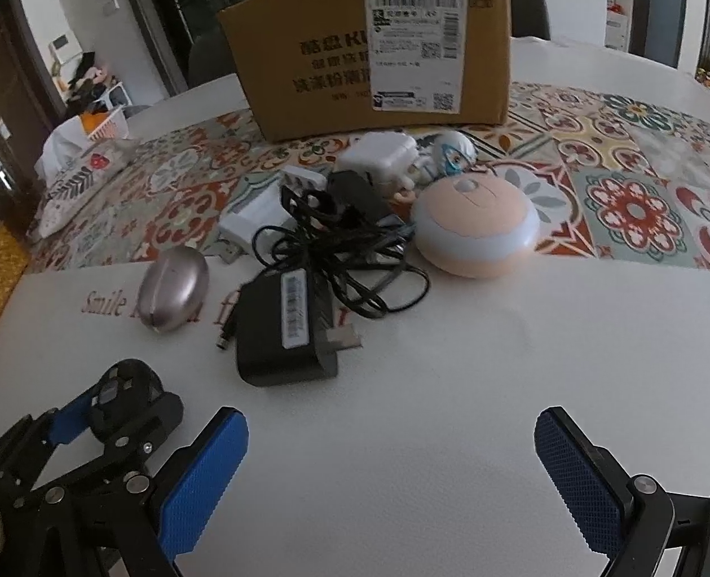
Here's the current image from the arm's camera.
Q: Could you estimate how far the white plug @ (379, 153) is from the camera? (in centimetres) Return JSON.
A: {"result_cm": 21.8}
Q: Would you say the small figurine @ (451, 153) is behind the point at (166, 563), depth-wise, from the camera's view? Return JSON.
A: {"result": true}
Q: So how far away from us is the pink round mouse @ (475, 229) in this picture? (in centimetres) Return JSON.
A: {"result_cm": 15.8}
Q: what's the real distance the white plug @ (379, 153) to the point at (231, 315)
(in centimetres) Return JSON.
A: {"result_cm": 13.8}
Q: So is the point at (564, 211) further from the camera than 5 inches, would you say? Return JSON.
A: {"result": true}
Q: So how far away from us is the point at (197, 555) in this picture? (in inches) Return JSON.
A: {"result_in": 4.7}
